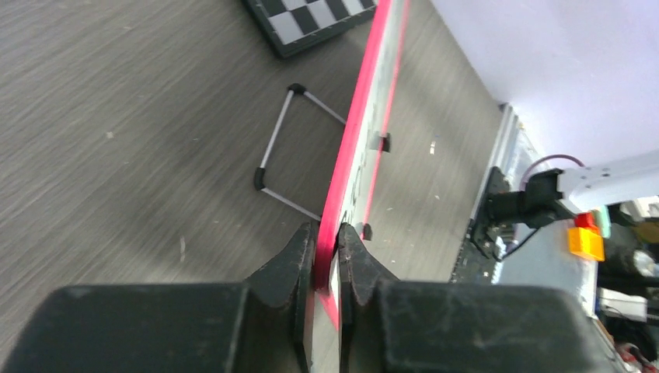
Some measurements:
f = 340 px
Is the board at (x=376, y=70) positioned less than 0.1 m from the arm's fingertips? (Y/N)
Y
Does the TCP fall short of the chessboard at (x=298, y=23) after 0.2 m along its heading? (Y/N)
Y
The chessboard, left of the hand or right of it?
left
